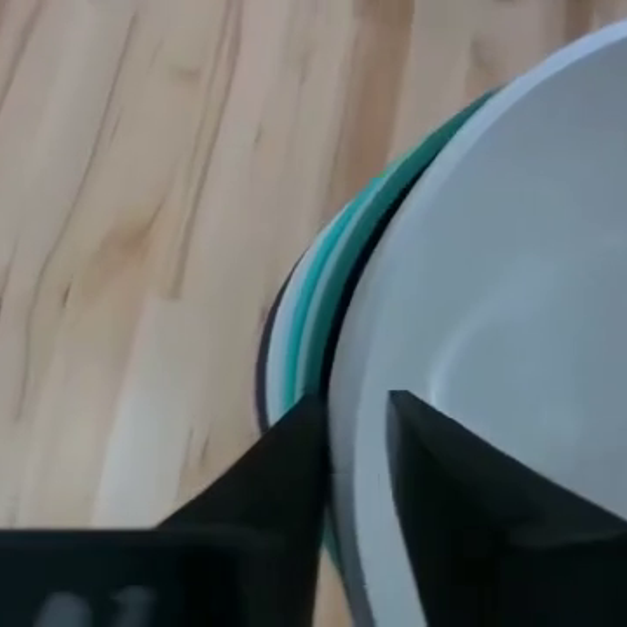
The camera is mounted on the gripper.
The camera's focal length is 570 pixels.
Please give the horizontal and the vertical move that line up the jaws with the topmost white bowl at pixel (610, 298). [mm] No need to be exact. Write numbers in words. right: seventy millimetres, up: eleven millimetres
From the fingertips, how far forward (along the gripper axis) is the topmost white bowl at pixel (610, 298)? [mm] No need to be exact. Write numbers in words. forty-three millimetres
